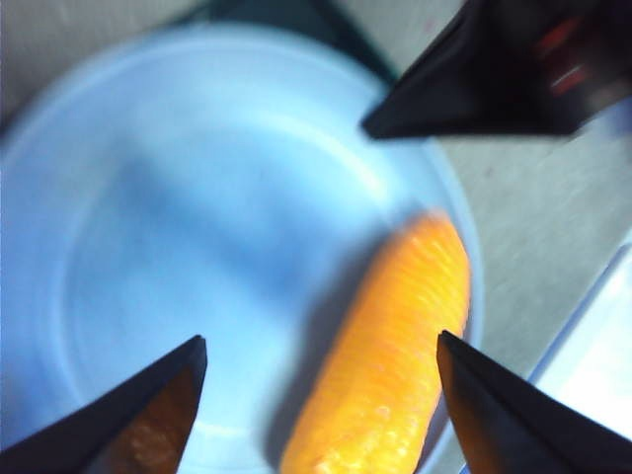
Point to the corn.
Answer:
[395, 356]

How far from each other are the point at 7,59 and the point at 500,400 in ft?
1.147

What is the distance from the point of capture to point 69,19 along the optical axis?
1.018ft

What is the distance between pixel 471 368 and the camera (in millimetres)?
98

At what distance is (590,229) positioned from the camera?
0.393m

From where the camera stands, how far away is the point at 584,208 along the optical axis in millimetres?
396

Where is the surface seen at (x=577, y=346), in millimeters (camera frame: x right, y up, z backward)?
(203, -87, -361)

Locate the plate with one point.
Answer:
[198,238]

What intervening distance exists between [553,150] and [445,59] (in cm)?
28.1

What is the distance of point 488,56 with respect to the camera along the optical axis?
162 millimetres

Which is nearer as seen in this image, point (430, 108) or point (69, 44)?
point (430, 108)

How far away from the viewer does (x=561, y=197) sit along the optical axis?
0.392 metres

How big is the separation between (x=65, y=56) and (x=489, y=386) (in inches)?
13.03

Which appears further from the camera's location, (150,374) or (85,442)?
(150,374)

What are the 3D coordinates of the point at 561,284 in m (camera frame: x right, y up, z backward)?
(0.197, -0.039, -0.373)

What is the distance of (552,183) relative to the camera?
0.393 metres

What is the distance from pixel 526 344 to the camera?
13.89 inches

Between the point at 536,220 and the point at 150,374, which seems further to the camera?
the point at 536,220
